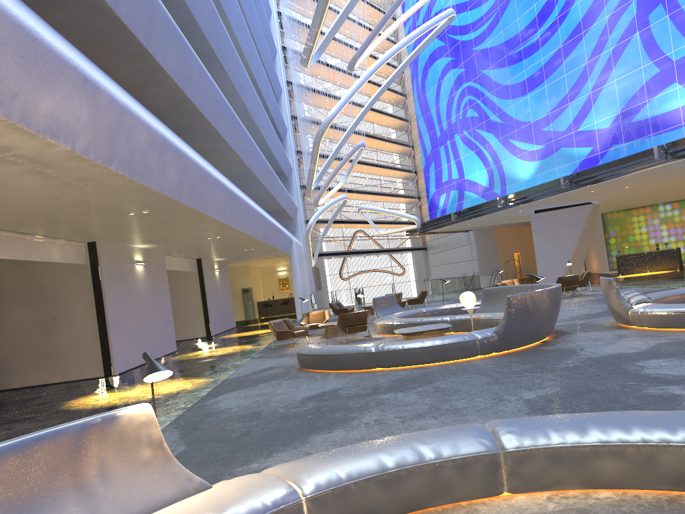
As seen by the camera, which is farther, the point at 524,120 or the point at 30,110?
the point at 524,120

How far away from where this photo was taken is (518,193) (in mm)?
27790

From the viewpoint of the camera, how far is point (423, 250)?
5896 cm

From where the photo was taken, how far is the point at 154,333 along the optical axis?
1834 centimetres

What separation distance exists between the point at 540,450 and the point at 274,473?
173 centimetres

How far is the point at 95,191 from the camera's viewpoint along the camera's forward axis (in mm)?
9037

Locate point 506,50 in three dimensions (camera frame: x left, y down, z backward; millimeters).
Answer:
(-8289, -11486, -30048)

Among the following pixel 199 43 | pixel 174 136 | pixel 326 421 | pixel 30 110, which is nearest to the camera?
pixel 30 110

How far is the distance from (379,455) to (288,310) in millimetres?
34549

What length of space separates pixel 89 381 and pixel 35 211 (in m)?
5.78

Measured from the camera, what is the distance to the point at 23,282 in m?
15.0

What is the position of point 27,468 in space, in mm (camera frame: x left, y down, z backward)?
(1631, 987, -3067)

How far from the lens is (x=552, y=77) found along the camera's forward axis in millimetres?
26954

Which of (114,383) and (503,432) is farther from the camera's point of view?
(114,383)

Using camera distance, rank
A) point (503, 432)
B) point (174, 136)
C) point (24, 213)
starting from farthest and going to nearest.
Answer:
point (174, 136), point (24, 213), point (503, 432)

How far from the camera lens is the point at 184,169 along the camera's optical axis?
1067cm

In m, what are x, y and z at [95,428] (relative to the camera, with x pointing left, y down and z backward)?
(1.42, 0.87, -3.43)

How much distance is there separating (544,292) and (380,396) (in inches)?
167

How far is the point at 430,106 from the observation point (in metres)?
38.6

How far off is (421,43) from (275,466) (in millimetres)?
25379

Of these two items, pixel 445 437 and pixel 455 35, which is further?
pixel 455 35

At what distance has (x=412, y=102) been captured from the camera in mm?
57791

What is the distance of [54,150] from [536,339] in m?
8.17
